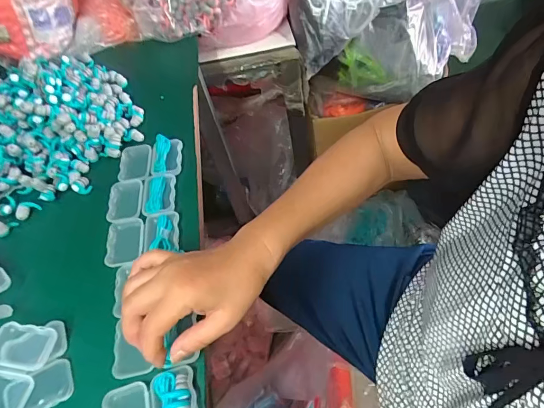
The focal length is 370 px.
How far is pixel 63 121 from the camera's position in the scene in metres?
0.50

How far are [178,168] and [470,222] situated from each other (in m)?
0.34

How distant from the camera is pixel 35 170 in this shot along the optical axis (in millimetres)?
505

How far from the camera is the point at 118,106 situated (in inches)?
21.53

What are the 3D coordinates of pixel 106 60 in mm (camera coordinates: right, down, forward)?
(-284, -248, 683)

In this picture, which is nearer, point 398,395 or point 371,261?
point 398,395

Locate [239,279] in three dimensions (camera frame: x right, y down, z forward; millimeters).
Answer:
(-26, 63, 314)

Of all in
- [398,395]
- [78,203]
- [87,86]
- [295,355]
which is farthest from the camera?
[295,355]

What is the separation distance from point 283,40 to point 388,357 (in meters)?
0.63

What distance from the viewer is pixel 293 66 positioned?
30.99 inches

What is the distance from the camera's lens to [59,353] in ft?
1.22

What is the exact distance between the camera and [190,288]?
298 millimetres

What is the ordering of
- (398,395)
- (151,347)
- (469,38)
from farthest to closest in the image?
(469,38) > (398,395) > (151,347)

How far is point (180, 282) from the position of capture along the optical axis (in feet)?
0.99

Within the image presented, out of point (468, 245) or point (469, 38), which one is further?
point (469, 38)

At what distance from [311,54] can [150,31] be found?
1.019ft

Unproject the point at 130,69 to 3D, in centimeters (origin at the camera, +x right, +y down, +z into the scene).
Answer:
(-24.6, -23.7, 68.8)

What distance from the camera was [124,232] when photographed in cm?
44.0

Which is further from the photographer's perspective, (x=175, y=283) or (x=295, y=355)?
(x=295, y=355)

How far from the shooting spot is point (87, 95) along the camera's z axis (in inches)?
21.38

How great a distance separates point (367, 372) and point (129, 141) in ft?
1.48

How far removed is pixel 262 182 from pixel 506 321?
0.93 m

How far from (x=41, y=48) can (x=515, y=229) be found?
730mm
